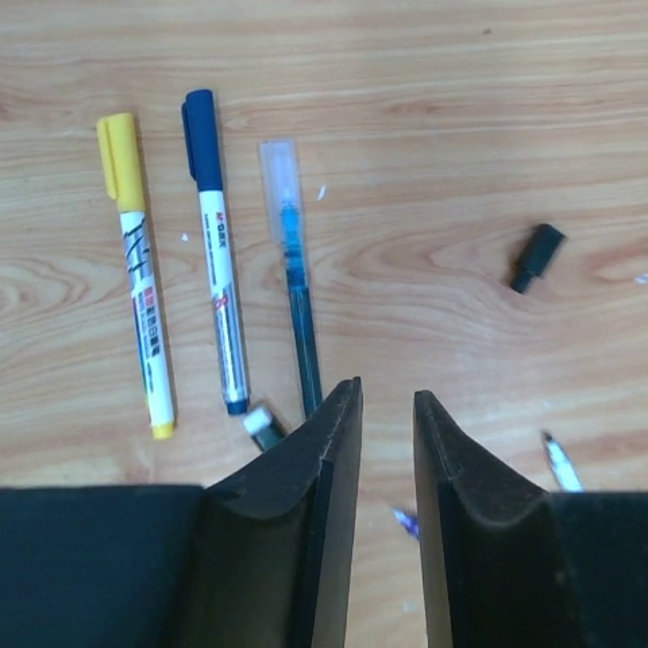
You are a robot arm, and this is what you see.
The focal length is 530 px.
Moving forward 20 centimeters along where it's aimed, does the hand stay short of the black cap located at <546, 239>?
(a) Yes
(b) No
(b)

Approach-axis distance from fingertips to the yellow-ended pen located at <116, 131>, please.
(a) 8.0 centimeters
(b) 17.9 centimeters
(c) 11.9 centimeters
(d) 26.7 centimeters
(c)

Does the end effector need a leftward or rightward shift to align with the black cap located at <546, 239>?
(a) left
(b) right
(b)

